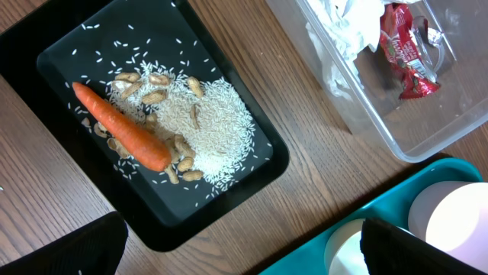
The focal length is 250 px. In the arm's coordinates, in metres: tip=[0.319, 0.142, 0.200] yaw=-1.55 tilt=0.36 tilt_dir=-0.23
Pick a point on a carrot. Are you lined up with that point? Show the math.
Carrot: pixel (141, 143)
Going straight down, the gripper lands at: (228, 148)
Gap right in the picture ≈ -0.093 m
Gap up in the picture ≈ 0.009 m
Picture right, in the arm's axes = (cos(yaw), sin(yaw)) = (cos(-1.55), sin(-1.55)) = (0.021, -1.000)
Picture up, in the arm's axes = (-sin(yaw), cos(yaw)) = (1.000, 0.021)
Move = gap right * picture right + gap up * picture up = -0.093 * (0.021, -1.000) + 0.009 * (1.000, 0.021) = (0.007, 0.093) m
Goal = tip + move = (0.319, 0.142) + (0.007, 0.093) = (0.326, 0.235) m
Distance to move = sqrt(0.007^2 + 0.093^2) = 0.093 m
Lined up (within 0.02 m)? 0.093 >= 0.02, so no
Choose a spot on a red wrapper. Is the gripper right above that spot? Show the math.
Red wrapper: pixel (417, 76)
Going straight down, the gripper lands at: (228, 148)
Gap right in the picture ≈ 0.185 m
Gap up in the picture ≈ 0.080 m
Picture right, in the arm's axes = (cos(yaw), sin(yaw)) = (cos(-1.55), sin(-1.55)) = (0.021, -1.000)
Picture up, in the arm's axes = (-sin(yaw), cos(yaw)) = (1.000, 0.021)
Move = gap right * picture right + gap up * picture up = 0.185 * (0.021, -1.000) + 0.080 * (1.000, 0.021) = (0.084, -0.183) m
Goal = tip + move = (0.319, 0.142) + (0.084, -0.183) = (0.403, -0.041) m
Distance to move = sqrt(0.084^2 + (-0.183)^2) = 0.201 m
Lined up (within 0.02 m)? 0.201 >= 0.02, so no
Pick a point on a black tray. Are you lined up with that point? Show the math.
Black tray: pixel (163, 228)
Going straight down, the gripper lands at: (228, 148)
Gap right in the picture ≈ -0.080 m
Gap up in the picture ≈ -0.100 m
Picture right, in the arm's axes = (cos(yaw), sin(yaw)) = (cos(-1.55), sin(-1.55)) = (0.021, -1.000)
Picture up, in the arm's axes = (-sin(yaw), cos(yaw)) = (1.000, 0.021)
Move = gap right * picture right + gap up * picture up = -0.080 * (0.021, -1.000) + (-0.100) * (1.000, 0.021) = (-0.102, 0.078) m
Goal = tip + move = (0.319, 0.142) + (-0.102, 0.078) = (0.217, 0.220) m
Distance to move = sqrt((-0.102)^2 + 0.078^2) = 0.128 m
Lined up (within 0.02 m)? 0.128 >= 0.02, so no
